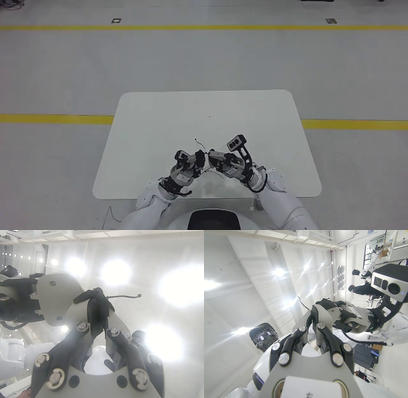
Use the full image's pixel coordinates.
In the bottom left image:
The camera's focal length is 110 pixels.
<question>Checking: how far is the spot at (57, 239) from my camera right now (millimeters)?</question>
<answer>approx. 5149 mm</answer>
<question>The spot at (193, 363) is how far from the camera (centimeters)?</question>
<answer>approx. 439.0 cm</answer>
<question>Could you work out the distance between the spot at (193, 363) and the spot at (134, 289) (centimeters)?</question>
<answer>approx. 354.8 cm</answer>
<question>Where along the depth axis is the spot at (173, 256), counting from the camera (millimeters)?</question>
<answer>approx. 3773 mm</answer>
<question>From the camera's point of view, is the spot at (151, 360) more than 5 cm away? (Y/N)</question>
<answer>Y</answer>
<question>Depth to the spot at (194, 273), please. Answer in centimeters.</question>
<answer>approx. 369.4 cm</answer>
